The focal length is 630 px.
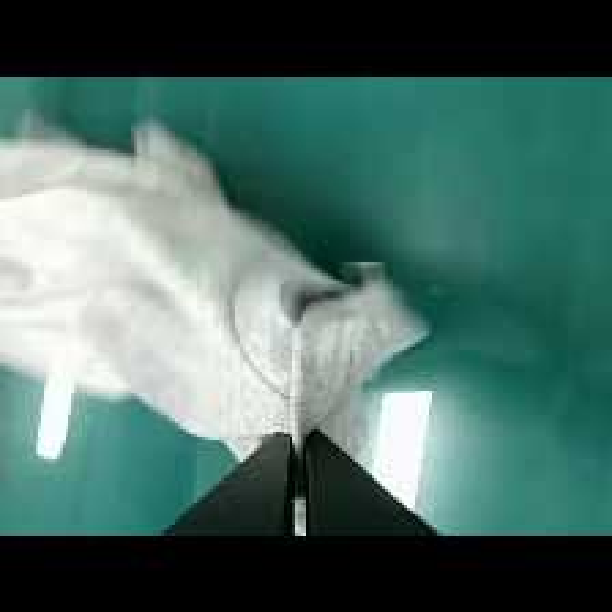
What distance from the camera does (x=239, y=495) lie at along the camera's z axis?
0.122m

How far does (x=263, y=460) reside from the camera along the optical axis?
0.140m

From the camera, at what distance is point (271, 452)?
0.474 ft

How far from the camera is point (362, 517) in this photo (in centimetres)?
11.2

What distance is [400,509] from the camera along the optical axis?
0.377ft

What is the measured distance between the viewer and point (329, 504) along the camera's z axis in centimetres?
11.8

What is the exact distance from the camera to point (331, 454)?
142 mm

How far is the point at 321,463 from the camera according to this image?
13.7 centimetres

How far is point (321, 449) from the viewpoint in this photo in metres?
0.145
